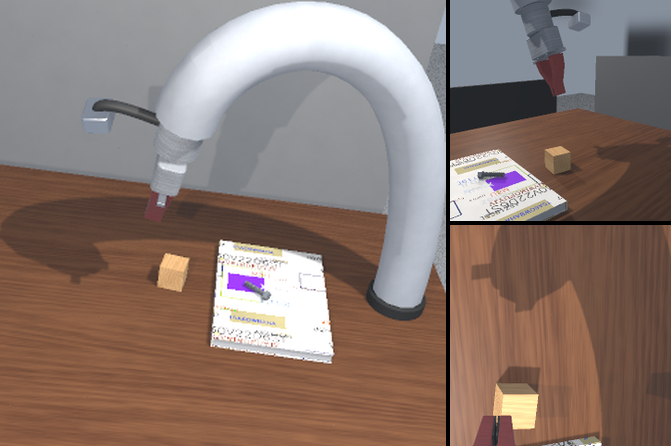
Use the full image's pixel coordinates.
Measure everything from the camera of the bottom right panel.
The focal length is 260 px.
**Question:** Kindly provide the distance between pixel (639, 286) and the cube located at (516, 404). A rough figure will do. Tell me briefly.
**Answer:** About 21 cm apart.

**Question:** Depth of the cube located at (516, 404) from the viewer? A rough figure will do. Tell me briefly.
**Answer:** I'd estimate 25 cm.

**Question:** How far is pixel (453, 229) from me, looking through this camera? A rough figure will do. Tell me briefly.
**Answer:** The depth is 24 cm.

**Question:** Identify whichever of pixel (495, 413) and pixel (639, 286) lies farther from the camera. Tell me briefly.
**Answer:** Pixel (639, 286) sits farther back.

